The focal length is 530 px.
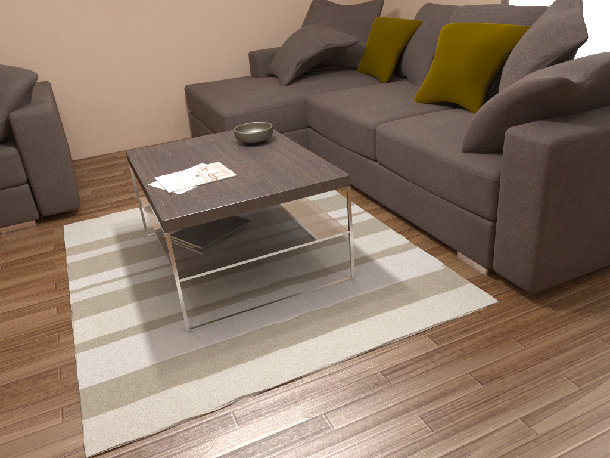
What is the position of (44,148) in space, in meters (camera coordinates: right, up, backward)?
(-1.67, 0.51, -3.39)

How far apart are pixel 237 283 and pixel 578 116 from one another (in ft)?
5.73

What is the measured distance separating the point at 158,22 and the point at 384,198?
9.36 ft

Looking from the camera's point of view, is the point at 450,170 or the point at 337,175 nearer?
the point at 337,175

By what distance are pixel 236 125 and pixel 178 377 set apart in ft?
7.22

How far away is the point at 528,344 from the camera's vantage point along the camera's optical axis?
6.94ft

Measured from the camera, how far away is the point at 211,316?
2456mm

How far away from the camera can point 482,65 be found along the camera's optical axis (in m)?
3.08

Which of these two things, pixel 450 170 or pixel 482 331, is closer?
pixel 482 331

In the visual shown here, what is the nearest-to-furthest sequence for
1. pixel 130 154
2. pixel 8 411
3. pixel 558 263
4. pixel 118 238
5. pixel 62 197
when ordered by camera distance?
pixel 8 411, pixel 558 263, pixel 130 154, pixel 118 238, pixel 62 197

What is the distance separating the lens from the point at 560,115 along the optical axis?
2282mm

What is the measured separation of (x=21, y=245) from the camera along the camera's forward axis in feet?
10.9

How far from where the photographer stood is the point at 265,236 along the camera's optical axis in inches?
101

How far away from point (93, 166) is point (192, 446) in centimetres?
348

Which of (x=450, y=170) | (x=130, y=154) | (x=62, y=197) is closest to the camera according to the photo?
(x=450, y=170)

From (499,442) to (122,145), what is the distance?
4306 millimetres

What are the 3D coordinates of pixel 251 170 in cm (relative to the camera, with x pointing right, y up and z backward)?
(-26, 29, -257)

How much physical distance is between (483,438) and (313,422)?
57 centimetres

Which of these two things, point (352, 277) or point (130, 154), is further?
point (130, 154)

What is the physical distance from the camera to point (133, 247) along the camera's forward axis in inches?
124

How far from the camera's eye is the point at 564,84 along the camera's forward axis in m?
2.01

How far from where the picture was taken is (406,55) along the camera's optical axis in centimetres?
413

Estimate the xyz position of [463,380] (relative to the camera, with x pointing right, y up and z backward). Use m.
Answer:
(0.59, -0.56, -1.97)
